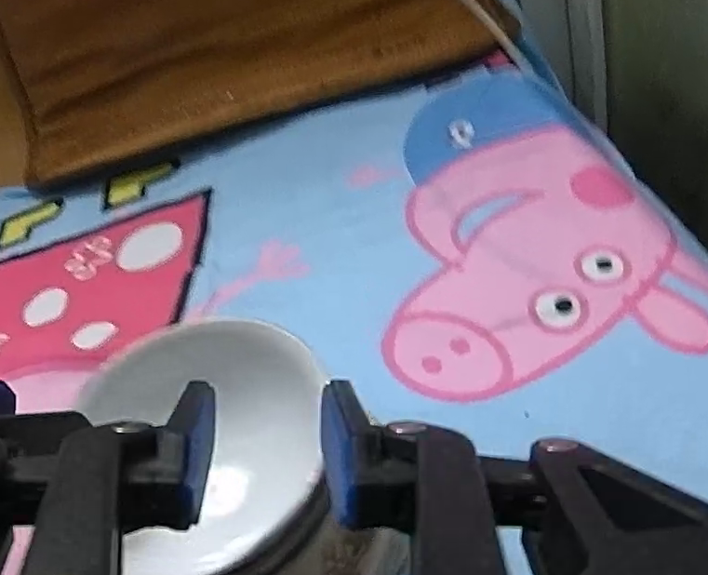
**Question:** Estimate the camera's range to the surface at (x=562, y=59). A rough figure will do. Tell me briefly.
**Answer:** 23 in from the camera.

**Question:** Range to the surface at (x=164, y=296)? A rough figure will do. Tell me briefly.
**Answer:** Around 14 in.

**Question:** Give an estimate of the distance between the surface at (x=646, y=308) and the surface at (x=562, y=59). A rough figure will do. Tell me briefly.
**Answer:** ~15 in

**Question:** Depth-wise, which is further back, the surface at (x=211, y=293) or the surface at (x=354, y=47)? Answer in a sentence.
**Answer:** It would be the surface at (x=354, y=47).

